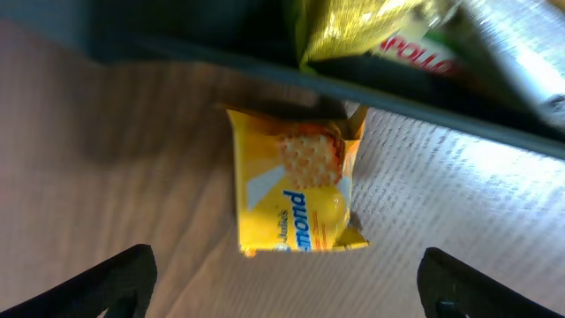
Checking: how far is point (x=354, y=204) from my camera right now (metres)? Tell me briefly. In camera coordinates, point (x=354, y=204) has a depth of 0.144 m.
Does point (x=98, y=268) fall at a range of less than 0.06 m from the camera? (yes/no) no
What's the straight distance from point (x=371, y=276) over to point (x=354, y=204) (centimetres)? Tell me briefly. The 3D distance between point (x=371, y=276) and point (x=354, y=204) comes to 4.5 cm.
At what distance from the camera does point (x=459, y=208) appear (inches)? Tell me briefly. Point (x=459, y=208) is at a depth of 5.5 in.
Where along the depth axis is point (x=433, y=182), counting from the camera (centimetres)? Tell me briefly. Point (x=433, y=182) is at a depth of 13.6 cm.
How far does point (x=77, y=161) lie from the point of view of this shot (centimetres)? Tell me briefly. Along the camera's viewing axis, point (x=77, y=161) is 15.2 cm out.
